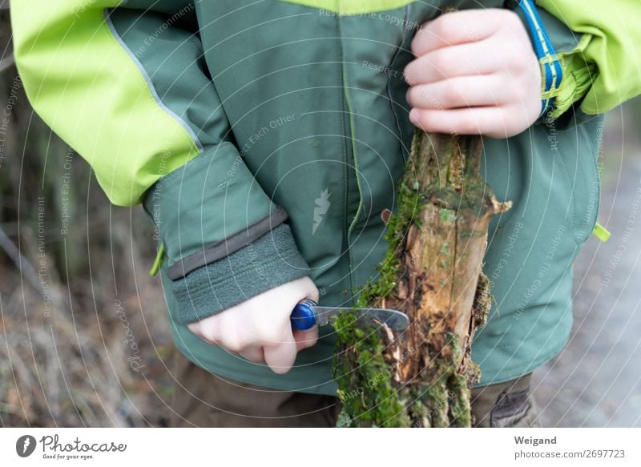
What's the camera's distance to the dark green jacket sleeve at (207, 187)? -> ~0.677 meters
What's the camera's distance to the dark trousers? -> ~0.818 meters
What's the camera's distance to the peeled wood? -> ~0.638 meters
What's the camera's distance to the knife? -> ~0.680 meters
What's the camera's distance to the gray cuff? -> ~0.667 meters
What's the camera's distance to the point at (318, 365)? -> ~0.764 meters
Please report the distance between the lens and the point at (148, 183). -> ~0.678 meters
